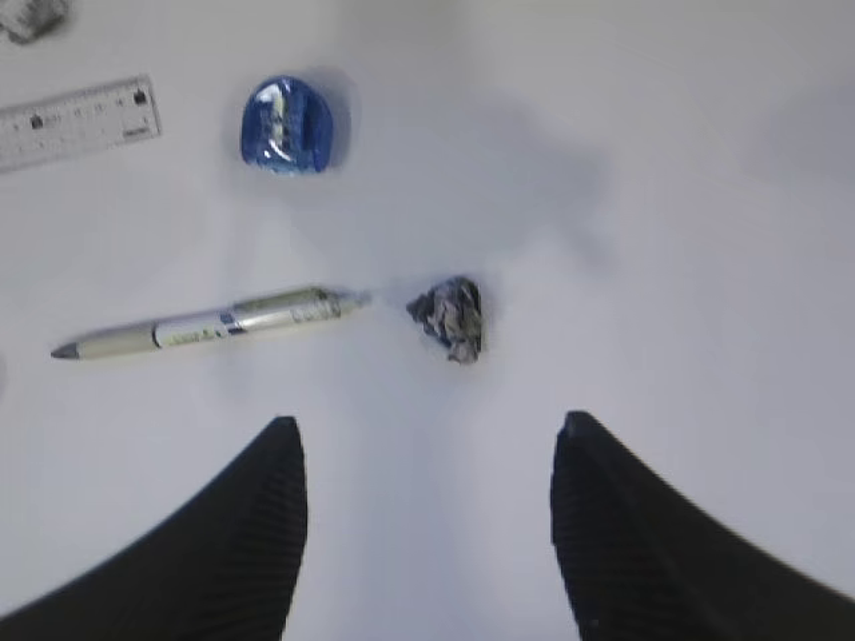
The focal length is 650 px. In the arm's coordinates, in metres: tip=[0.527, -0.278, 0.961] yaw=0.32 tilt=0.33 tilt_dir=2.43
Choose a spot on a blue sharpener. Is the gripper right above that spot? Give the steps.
Blue sharpener: pixel (285, 126)
Going straight down, the gripper lands at: (481, 305)
Error right in the image ≈ -0.083 m
Error up in the image ≈ 0.074 m
Image right, in the arm's axes = (cos(yaw), sin(yaw)) = (cos(0.32), sin(0.32)) = (0.949, 0.315)
Image up, in the arm's axes = (-sin(yaw), cos(yaw)) = (-0.315, 0.949)
Move = error right × image right + error up × image up = -0.083 × (0.949, 0.315) + 0.074 × (-0.315, 0.949) = (-0.102, 0.044) m
Goal = tip + move = (0.527, -0.278) + (-0.102, 0.044) = (0.425, -0.234) m
Length of the move = √((-0.102)² + 0.044²) = 0.111 m
Lined up (within 0.02 m)? 0.111 ≥ 0.02, so no
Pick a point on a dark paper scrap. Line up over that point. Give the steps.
Dark paper scrap: pixel (449, 315)
Going straight down, the gripper lands at: (481, 305)
Error right in the image ≈ -0.012 m
Error up in the image ≈ -0.003 m
Image right, in the arm's axes = (cos(yaw), sin(yaw)) = (cos(0.32), sin(0.32)) = (0.949, 0.315)
Image up, in the arm's axes = (-sin(yaw), cos(yaw)) = (-0.315, 0.949)
Move = error right × image right + error up × image up = -0.012 × (0.949, 0.315) + (-0.003) × (-0.315, 0.949) = (-0.010, -0.007) m
Goal = tip + move = (0.527, -0.278) + (-0.010, -0.007) = (0.517, -0.285) m
Length of the move = √((-0.010)² + (-0.007)²) = 0.012 m
Lined up before moving (within 0.02 m)? 0.012 < 0.02, so yes
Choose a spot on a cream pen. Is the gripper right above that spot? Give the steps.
Cream pen: pixel (213, 325)
Going straight down, the gripper lands at: (481, 305)
Error right in the image ≈ -0.119 m
Error up in the image ≈ -0.012 m
Image right, in the arm's axes = (cos(yaw), sin(yaw)) = (cos(0.32), sin(0.32)) = (0.949, 0.315)
Image up, in the arm's axes = (-sin(yaw), cos(yaw)) = (-0.315, 0.949)
Move = error right × image right + error up × image up = -0.119 × (0.949, 0.315) + (-0.012) × (-0.315, 0.949) = (-0.109, -0.049) m
Goal = tip + move = (0.527, -0.278) + (-0.109, -0.049) = (0.418, -0.327) m
Length of the move = √((-0.109)² + (-0.049)²) = 0.120 m
Lined up (within 0.02 m)? 0.120 ≥ 0.02, so no
